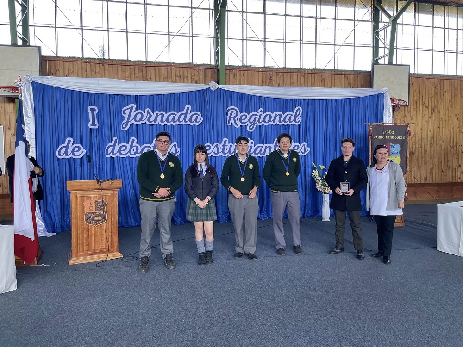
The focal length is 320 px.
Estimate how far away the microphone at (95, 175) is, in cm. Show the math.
Edge pixels: (86, 155), (112, 182)
Real span across the line of sight ≈ 43.3 cm
Span in pixels = sqrt((112 - 86)^2 + (182 - 155)^2) = 37 px
Distance from the camera = focal length * real span / span in pixels = 320 * 43.3 / 37 = 374.5 cm
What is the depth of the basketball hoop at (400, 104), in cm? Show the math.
Edge pixels: (391, 104), (408, 104)
Real span across the line of sight ≈ 34.7 cm
Span in pixels = 408 - 391 = 17 px
Distance from the camera = focal length * real span / span in pixels = 320 * 34.7 / 17 = 653.2 cm
